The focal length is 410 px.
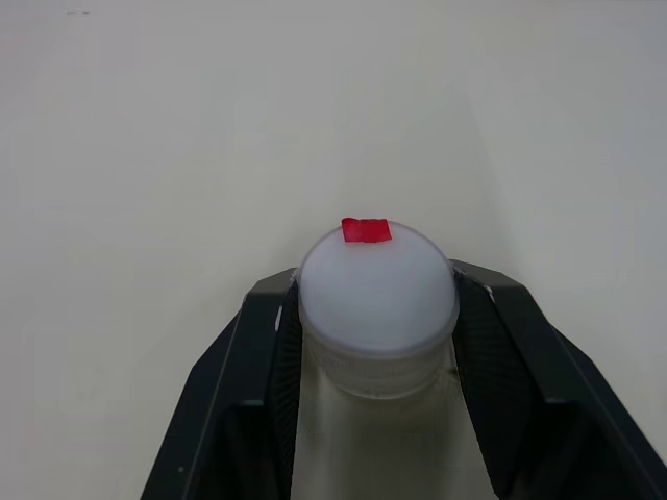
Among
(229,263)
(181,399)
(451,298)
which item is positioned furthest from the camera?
(229,263)

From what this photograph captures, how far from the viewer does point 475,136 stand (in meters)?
0.143

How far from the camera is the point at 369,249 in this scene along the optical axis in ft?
0.293

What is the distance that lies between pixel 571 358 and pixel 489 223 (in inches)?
2.53

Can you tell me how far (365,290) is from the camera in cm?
8.3

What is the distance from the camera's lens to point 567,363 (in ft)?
0.197

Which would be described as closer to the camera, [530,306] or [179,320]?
[530,306]

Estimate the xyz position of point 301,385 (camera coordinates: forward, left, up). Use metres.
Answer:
(0.090, 0.007, -0.030)

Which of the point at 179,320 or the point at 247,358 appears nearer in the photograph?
the point at 247,358

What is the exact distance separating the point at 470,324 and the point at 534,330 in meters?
0.014

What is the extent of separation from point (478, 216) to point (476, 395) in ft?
0.203

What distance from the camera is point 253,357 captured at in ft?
0.206

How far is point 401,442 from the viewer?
8.7 centimetres

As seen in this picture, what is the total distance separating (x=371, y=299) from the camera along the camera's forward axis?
0.268 ft

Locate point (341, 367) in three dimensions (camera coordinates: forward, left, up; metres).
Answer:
(0.082, -0.002, -0.024)

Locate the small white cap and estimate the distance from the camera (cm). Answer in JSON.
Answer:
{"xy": [378, 292], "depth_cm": 8.3}

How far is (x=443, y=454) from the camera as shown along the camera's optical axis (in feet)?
0.279

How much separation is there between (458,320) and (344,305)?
2.3 centimetres
